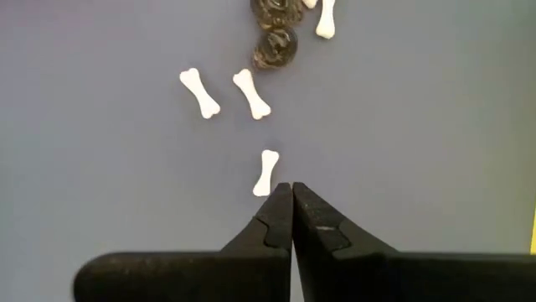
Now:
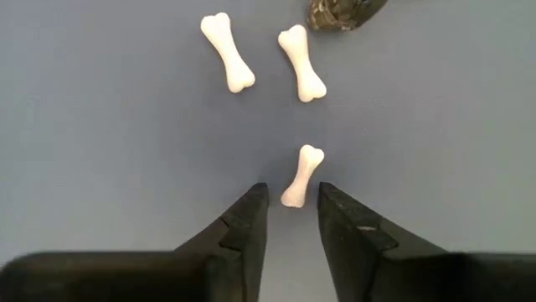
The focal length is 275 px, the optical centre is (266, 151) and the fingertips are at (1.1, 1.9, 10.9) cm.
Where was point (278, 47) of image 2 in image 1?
[234, 84]
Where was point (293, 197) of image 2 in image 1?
[261, 189]
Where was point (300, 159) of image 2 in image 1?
[263, 160]
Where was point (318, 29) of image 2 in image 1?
[258, 70]
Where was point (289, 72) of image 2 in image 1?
[243, 100]
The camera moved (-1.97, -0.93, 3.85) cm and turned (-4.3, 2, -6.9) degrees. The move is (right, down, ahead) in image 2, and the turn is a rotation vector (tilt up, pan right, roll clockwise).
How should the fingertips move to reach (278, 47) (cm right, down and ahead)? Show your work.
In image 1: (234, 84)
Lens distortion: small
Without the rotation = (234, 84) rotated by (4.3, -2, 6.9) degrees = (233, 57)
Parallax in x = 233 - 278 = -45 px
Pixels from centre = 233 - 266 = -33 px
Depth = (focal length * move right - pixels from centre * move ahead) / parallax = (275 * (-1.97) - (-33) * 3.85) / (-45) = (-541.75 - (-127.05)) / (-45) = -414.7 / (-45) = 9.2 cm
Right of the camera = (x - centre x) * depth / focal length = (278 - 266) * 9.2 / 275 = 0.4 cm
Down from the camera = (y - centre y) * depth / focal length = (47 - 151) * 9.2 / 275 = -3.5 cm
Offset = (right, down, depth) - fingertips = (0.4, -3.5, 9.2) - (1.1, 1.9, 10.9) = (-0.7, -5.4, -1.7) cm
Would closing now pinch that exact spot? no
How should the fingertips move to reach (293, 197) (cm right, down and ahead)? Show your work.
In image 1: (261, 189)
Lens distortion: small
Without the rotation = (261, 189) rotated by (4.3, -2, 6.9) degrees = (248, 167)
Parallax in x = 248 - 293 = -45 px
Pixels from centre = 248 - 266 = -18 px
Depth = (focal length * move right - pixels from centre * move ahead) / parallax = (275 * (-1.97) - (-18) * 3.85) / (-45) = (-541.75 - (-69.3)) / (-45) = -472.45 / (-45) = 10.5 cm
Right of the camera = (x - centre x) * depth / focal length = (293 - 266) * 10.5 / 275 = 1.0 cm
Down from the camera = (y - centre y) * depth / focal length = (197 - 151) * 10.5 / 275 = 1.8 cm
Offset = (right, down, depth) - fingertips = (1.0, 1.8, 10.5) - (1.1, 1.9, 10.9) = (-0.1, -0.1, -0.4) cm
Would closing now pinch that exact spot? yes
